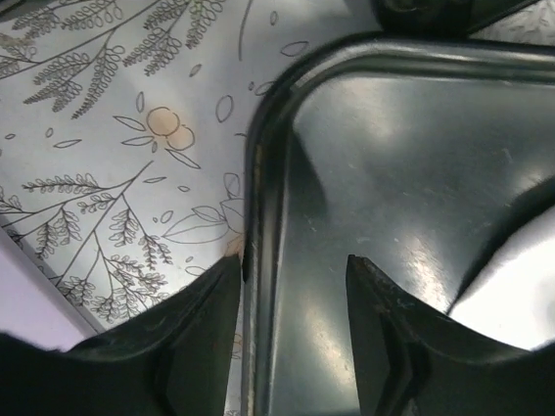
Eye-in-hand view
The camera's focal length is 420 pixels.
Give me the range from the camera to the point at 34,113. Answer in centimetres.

14 cm

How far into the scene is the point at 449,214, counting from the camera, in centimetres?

18 cm

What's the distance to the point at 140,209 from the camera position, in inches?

6 in

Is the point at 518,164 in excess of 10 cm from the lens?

yes

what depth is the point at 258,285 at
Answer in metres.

0.18 m

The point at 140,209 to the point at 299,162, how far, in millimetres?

63 mm

